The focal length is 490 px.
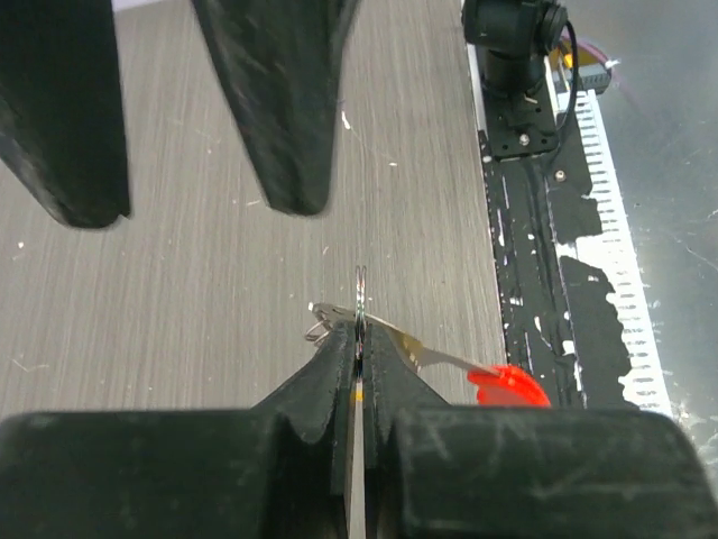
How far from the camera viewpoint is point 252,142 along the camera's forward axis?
0.067 meters

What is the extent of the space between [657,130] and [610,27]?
0.146m

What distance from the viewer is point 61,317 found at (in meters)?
0.585

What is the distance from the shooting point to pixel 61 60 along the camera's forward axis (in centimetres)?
7.7

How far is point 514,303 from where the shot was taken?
0.465 m

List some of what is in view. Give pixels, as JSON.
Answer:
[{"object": "red-headed key", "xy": [504, 385]}, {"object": "keyring", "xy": [360, 289]}]

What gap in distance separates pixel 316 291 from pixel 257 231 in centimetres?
10.7

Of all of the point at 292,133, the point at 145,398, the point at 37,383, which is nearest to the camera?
the point at 292,133

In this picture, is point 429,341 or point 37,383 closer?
point 429,341

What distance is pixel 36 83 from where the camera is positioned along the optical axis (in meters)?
0.072

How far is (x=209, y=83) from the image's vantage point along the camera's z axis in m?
0.663

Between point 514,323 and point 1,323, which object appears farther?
point 1,323

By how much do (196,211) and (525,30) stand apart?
1.337 feet

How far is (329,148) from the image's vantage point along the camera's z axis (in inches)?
2.87

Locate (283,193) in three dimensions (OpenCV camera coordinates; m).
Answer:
(-0.011, -0.011, 0.072)

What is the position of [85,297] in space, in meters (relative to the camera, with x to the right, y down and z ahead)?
(-0.330, 0.033, 0.587)

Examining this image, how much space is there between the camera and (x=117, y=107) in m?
0.090

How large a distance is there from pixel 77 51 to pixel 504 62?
484mm
